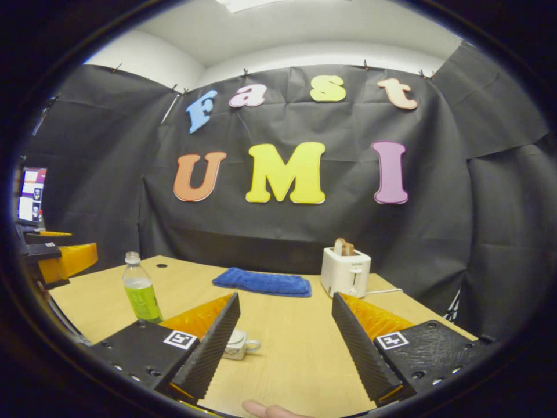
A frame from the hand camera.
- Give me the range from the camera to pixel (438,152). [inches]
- 23.3 in, roughly.
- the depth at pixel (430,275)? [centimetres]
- Maybe 57.3 cm.
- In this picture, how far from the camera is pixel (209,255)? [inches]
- 34.1 in or so.
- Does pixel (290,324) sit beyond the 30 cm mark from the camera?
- Yep.
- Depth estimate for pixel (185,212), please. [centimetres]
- Pixel (185,212) sits about 91.3 cm away.
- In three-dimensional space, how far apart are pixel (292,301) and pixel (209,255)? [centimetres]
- About 52.1 cm.
